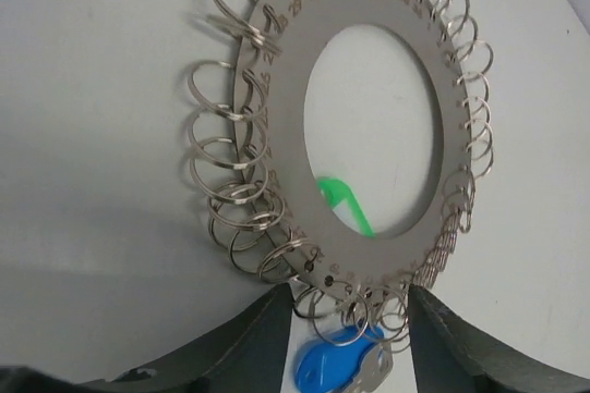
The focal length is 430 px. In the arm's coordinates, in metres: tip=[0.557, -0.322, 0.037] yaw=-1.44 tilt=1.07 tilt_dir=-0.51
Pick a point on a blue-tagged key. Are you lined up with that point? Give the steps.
Blue-tagged key: at (327, 367)
Spot straight below the gripper: (313, 286)
Error right in the image ≈ 0.009 m
Error up in the image ≈ -0.034 m
Image right, in the arm's axes = (cos(yaw), sin(yaw)) = (cos(-1.44), sin(-1.44)) = (0.130, -0.991)
Image up, in the arm's axes = (-sin(yaw), cos(yaw)) = (0.991, 0.130)
Move = error right × image right + error up × image up = 0.009 × (0.130, -0.991) + (-0.034) × (0.991, 0.130) = (-0.033, -0.013) m
Goal = tip + move = (0.557, -0.322) + (-0.033, -0.013) = (0.524, -0.335) m
Length of the move = √((-0.033)² + (-0.013)²) = 0.035 m
Lined up (within 0.02 m)? 0.035 ≥ 0.02, so no
